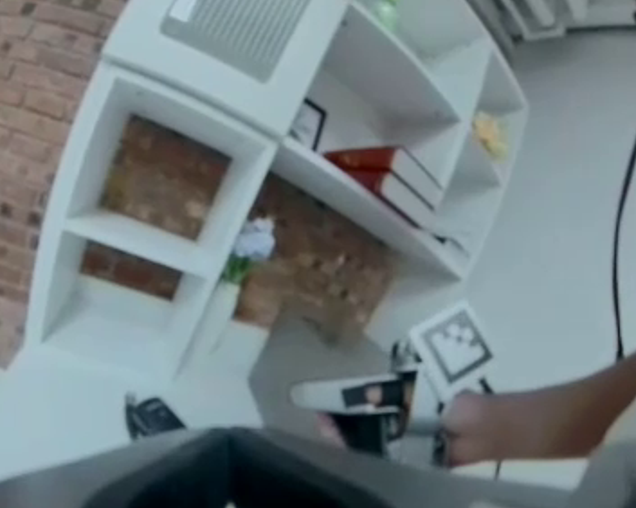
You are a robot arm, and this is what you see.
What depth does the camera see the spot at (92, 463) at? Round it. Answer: About 0.04 m
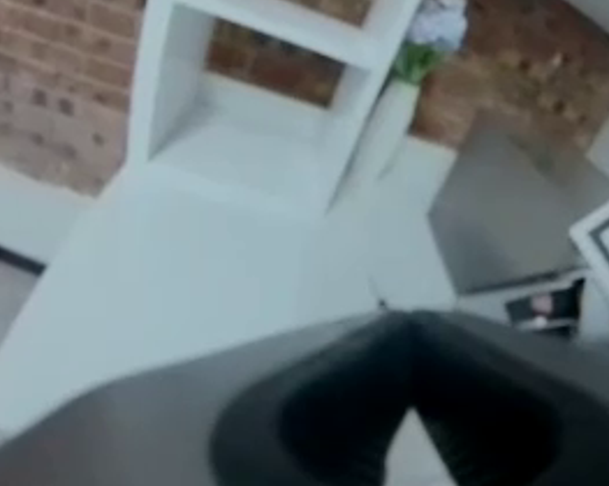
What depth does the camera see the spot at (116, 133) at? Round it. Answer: About 0.81 m
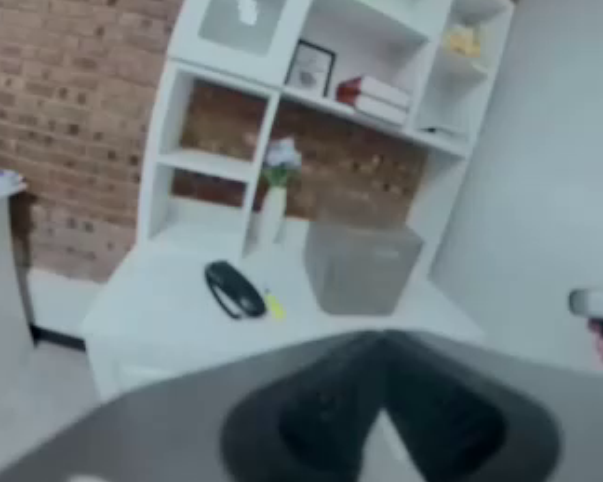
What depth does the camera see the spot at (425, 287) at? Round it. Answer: About 0.97 m
